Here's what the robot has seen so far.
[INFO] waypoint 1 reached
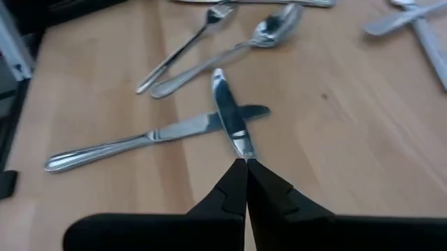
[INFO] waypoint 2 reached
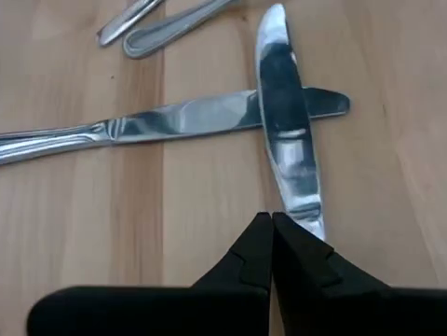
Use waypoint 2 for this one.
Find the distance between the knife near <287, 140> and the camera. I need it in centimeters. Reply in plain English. From the lens, the knife near <287, 140> is about 11.3 centimeters away.
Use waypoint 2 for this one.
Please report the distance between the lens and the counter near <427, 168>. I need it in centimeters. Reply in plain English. The camera is separated from the counter near <427, 168> by 10.0 centimeters.
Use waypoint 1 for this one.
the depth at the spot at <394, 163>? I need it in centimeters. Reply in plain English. The picture puts the spot at <394, 163> at a depth of 15.8 centimeters.
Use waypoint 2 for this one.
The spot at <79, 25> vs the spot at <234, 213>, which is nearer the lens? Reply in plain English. Of the spot at <79, 25> and the spot at <234, 213>, the camera is closer to the spot at <234, 213>.
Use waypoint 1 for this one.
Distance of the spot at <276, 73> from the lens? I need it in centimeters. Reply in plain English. The estimated depth of the spot at <276, 73> from the camera is 22.2 centimeters.
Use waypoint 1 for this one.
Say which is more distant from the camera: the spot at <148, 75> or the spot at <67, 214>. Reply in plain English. Depth comparison of the spot at <148, 75> and the spot at <67, 214>: the farther is the spot at <148, 75>.
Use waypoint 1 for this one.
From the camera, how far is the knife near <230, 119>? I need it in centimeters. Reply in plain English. The range from the camera to the knife near <230, 119> is 19.9 centimeters.
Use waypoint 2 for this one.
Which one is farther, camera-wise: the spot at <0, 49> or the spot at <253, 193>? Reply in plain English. Between the spot at <0, 49> and the spot at <253, 193>, the object deeper in the scene is the spot at <0, 49>.
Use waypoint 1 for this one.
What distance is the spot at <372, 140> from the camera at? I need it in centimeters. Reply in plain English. The distance between the lens and the spot at <372, 140> is 16.9 centimeters.
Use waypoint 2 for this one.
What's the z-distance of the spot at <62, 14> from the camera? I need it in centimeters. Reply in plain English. The spot at <62, 14> has a depth from the camera of 19.9 centimeters.
